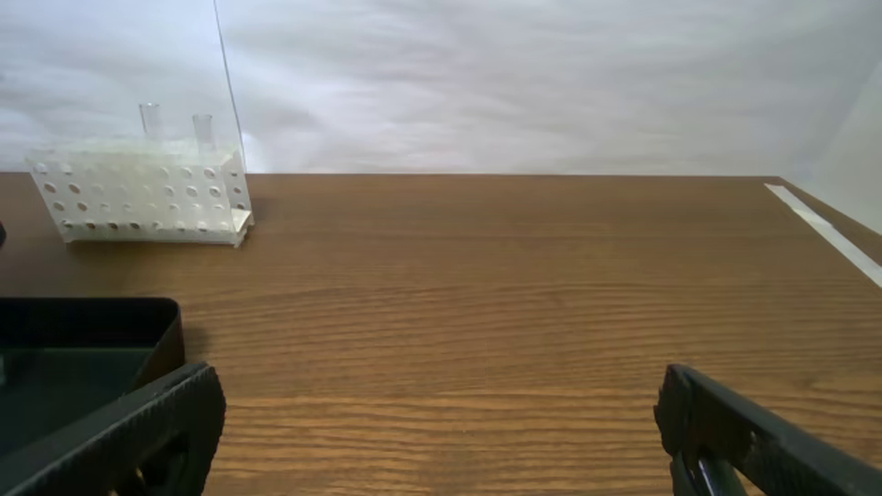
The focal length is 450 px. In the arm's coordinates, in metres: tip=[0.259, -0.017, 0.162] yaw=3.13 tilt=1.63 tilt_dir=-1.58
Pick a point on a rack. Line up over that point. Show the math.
Rack: at (145, 201)
Where the gripper would land: below the image
Offset right in the image ≈ -0.304 m
Offset up in the image ≈ 0.306 m
Image right, in the arm's axes = (cos(yaw), sin(yaw)) = (cos(3.13), sin(3.13)) = (-1.000, 0.012)
Image up, in the arm's axes = (-sin(yaw), cos(yaw)) = (-0.012, -1.000)
Move = offset right · image right + offset up · image up = -0.304 · (-1.000, 0.012) + 0.306 · (-0.012, -1.000) = (0.300, -0.310) m
Target = tip + move = (0.259, -0.017) + (0.300, -0.310) = (0.559, -0.327) m
Distance to move = √(0.300² + (-0.310)²) = 0.431 m
Lined up before moving (within 0.02 m)? 0.431 ≥ 0.02, so no
